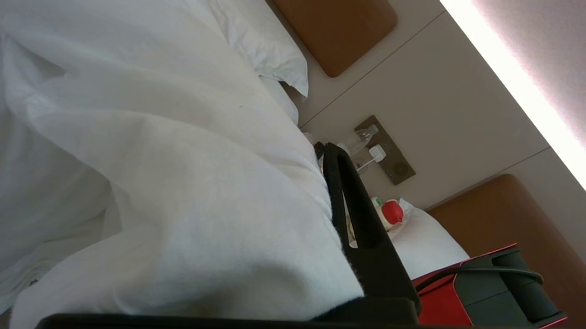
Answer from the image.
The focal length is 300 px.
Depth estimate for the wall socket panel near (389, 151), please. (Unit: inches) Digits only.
43.0
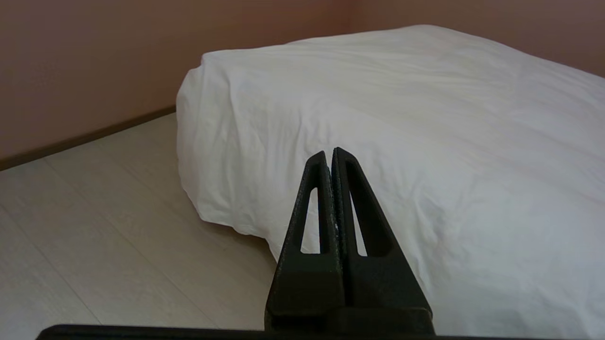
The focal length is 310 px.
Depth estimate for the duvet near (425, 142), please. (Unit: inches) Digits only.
27.8
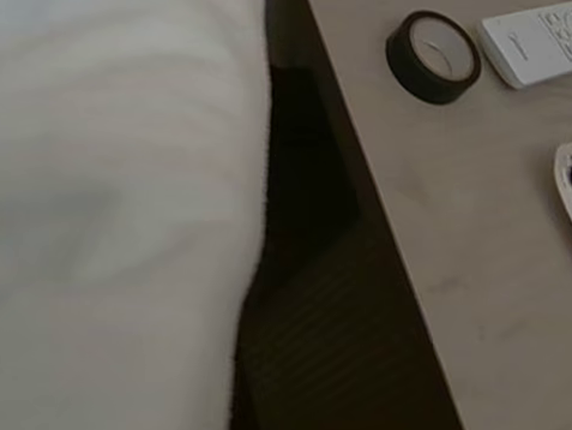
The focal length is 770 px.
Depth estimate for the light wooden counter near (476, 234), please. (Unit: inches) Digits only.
16.4
